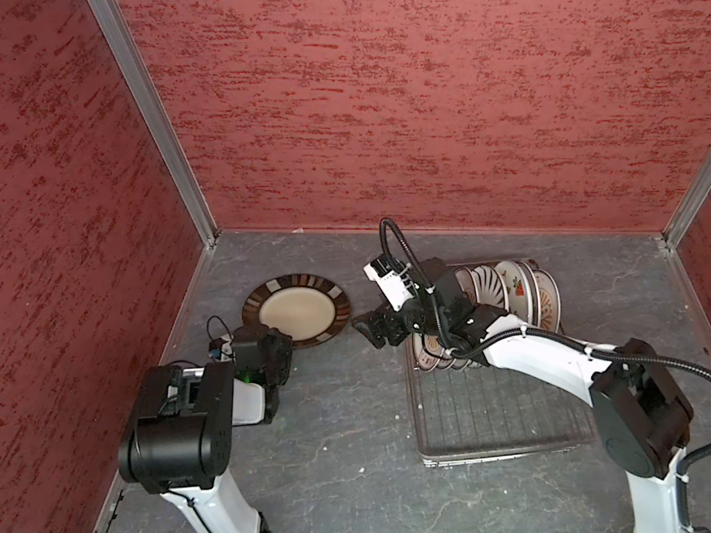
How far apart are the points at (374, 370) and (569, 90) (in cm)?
69.2
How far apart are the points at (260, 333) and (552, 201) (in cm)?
77.6
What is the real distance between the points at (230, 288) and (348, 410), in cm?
43.1
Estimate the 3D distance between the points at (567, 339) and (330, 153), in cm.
72.0
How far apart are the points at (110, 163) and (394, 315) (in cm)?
59.8
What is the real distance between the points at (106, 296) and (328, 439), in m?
0.47
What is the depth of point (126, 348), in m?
0.93
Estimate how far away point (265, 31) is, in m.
0.89
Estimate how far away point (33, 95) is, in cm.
70.8
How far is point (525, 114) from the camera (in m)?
1.01
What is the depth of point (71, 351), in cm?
77.3
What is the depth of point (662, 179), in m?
1.17
